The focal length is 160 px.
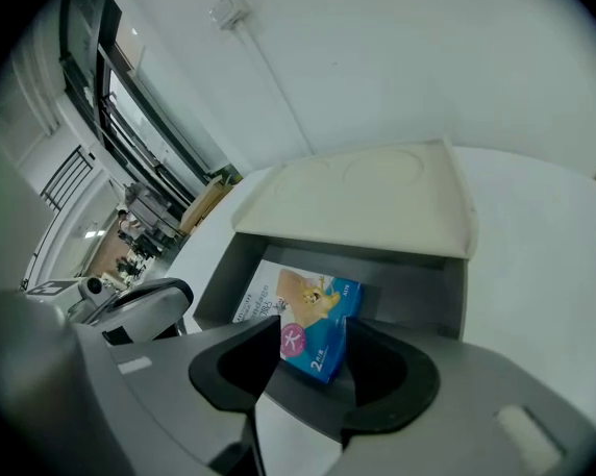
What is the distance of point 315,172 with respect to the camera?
191 millimetres

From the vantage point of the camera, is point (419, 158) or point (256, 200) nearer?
point (419, 158)

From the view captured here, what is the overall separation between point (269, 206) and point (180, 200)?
8.874ft

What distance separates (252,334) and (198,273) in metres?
0.375

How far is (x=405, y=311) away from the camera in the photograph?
0.354ft

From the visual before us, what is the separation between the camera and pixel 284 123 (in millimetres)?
442

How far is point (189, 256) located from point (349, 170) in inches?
20.60

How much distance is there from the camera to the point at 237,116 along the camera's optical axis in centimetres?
47.0

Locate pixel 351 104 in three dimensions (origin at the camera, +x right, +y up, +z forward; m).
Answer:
(0.133, 0.350, 0.320)

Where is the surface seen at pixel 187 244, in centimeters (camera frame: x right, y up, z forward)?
(-42.5, -2.2, 53.5)

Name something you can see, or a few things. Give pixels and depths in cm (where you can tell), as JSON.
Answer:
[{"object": "dark box wall", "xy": [416, 275], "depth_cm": 11.9}, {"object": "bandage box", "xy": [318, 318]}]

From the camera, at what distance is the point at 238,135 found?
543mm

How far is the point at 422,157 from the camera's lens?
119 millimetres

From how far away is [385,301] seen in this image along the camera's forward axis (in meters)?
0.123

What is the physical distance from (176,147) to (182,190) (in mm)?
901

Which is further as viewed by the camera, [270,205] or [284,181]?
[284,181]

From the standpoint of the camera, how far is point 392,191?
117 mm

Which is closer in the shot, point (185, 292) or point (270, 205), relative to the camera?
point (185, 292)
